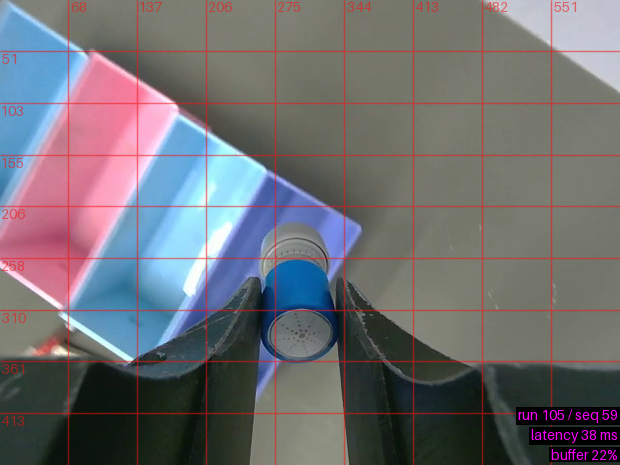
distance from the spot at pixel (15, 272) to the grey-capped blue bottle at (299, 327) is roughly 27.4 centimeters
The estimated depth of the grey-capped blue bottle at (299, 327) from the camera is 9.5 centimeters.
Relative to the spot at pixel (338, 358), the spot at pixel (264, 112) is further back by 24.6 centimeters.
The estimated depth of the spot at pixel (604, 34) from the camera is 26.0 centimeters.
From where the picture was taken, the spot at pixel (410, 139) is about 31.2 centimeters away.
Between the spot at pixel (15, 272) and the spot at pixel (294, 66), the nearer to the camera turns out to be the spot at pixel (15, 272).
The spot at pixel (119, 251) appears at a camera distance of 29.4 centimeters.
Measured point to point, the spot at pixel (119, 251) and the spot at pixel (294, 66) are 20.6 centimeters apart.
